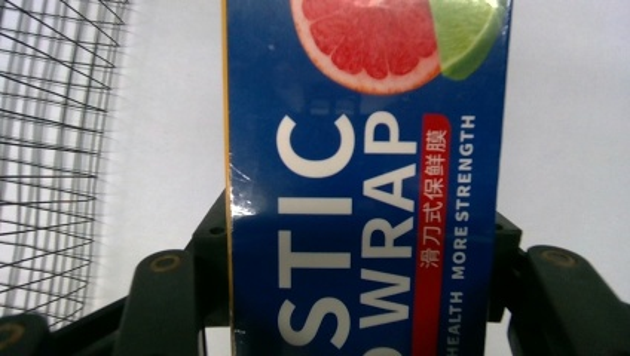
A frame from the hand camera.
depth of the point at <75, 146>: 20 cm.
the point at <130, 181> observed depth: 20 cm.
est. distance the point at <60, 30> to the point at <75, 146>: 7 cm.
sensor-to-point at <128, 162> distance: 20 cm.
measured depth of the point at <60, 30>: 20 cm.
